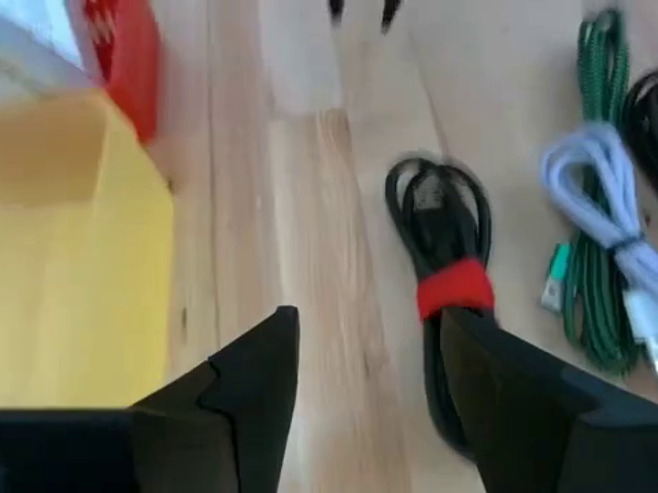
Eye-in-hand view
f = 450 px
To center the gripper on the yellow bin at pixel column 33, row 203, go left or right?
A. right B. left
B

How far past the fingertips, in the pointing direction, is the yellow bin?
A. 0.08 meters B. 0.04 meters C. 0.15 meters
C

